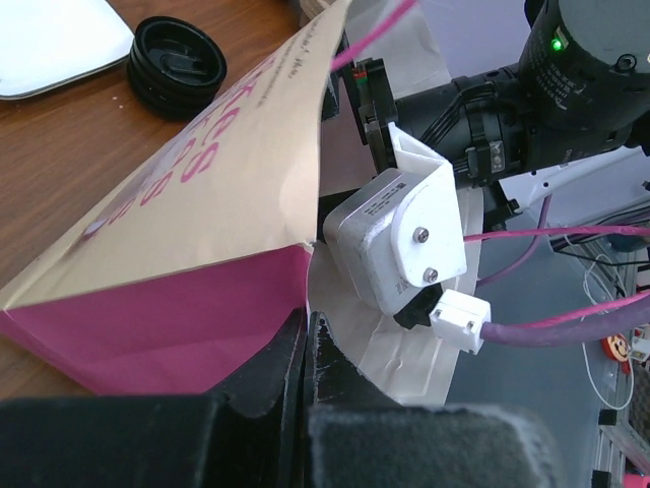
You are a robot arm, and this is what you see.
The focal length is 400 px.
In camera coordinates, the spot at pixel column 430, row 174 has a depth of 140 millimeters.
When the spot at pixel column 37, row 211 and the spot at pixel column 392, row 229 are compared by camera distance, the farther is the spot at pixel column 37, row 211.
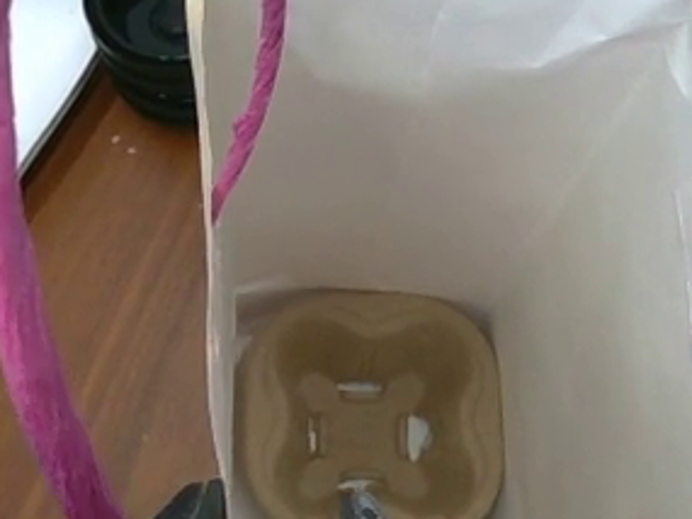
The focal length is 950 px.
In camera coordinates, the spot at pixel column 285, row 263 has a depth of 386 millimeters.
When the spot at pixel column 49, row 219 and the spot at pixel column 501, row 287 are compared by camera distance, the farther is the spot at pixel column 49, row 219.
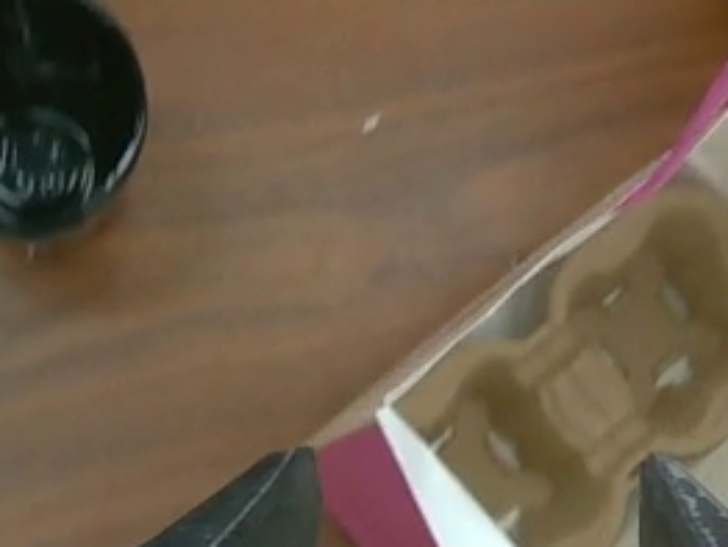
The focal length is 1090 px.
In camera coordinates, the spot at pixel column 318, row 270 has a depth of 476 millimeters.
